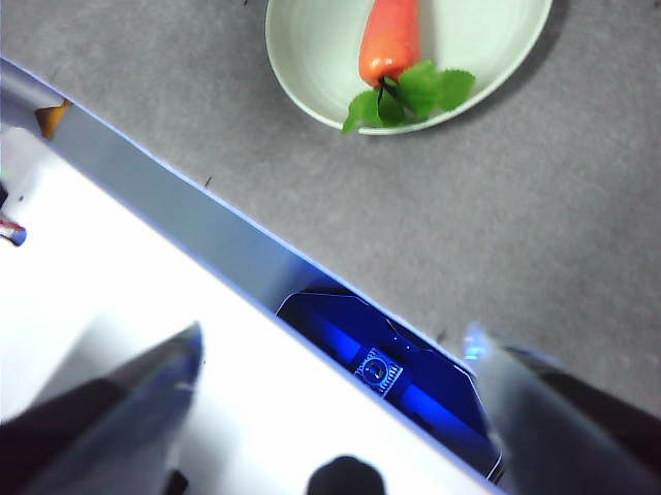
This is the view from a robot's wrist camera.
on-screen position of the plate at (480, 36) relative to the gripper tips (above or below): Above.
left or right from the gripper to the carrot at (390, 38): Right.
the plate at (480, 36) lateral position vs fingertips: Right 9.9 centimeters.
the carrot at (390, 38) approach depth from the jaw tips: 22.3 centimeters.
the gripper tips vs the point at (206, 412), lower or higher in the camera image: Higher.
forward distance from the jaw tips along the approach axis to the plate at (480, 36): 24.0 centimeters.
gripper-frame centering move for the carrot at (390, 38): Right 3.5 centimeters, up 8.9 centimeters.
